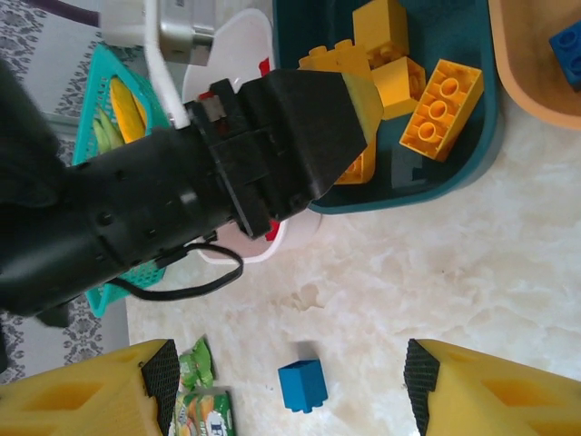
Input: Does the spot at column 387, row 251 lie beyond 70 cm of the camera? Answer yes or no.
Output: No
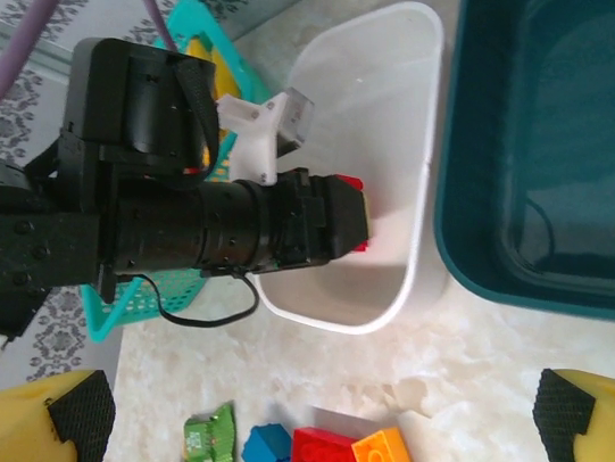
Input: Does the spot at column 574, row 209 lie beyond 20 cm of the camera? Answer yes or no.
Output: Yes
